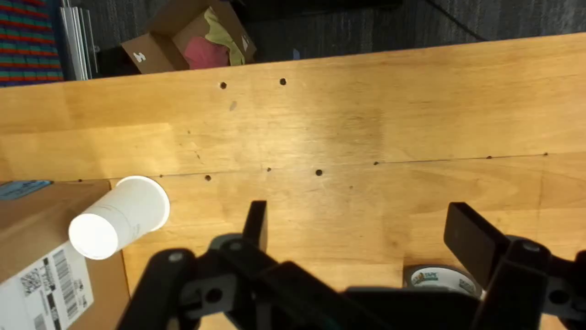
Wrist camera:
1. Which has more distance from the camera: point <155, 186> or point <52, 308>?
point <155, 186>
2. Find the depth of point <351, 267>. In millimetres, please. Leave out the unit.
505
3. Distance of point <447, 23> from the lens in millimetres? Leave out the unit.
1262
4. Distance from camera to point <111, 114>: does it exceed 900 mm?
no
